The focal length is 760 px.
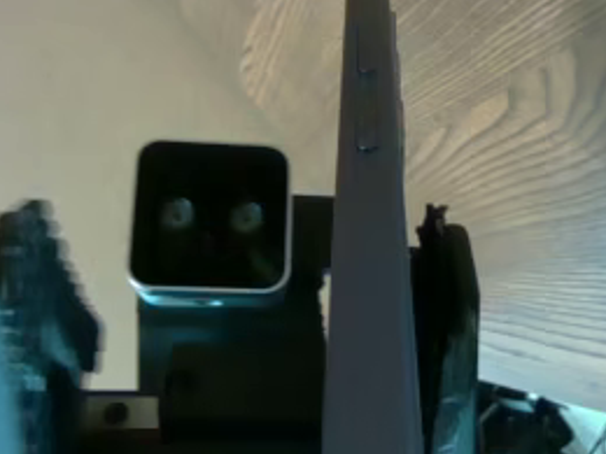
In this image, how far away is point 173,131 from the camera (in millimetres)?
855

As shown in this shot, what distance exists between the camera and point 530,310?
568 mm

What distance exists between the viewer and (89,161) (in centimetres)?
83.9

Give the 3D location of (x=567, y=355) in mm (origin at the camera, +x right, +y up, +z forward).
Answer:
(205, -99, 561)

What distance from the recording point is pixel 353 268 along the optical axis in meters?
0.091

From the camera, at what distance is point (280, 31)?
621 millimetres

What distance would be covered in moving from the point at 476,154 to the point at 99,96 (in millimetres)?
502

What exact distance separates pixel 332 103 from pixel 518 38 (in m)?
0.286

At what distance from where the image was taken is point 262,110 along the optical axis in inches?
32.70

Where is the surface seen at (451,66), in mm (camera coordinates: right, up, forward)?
(86, 91, 430)

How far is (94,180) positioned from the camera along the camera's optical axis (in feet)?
2.747

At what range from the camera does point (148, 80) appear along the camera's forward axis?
0.855 metres

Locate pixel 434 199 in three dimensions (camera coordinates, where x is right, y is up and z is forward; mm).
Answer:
(104, 21, 583)

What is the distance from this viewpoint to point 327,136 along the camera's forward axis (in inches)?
27.51
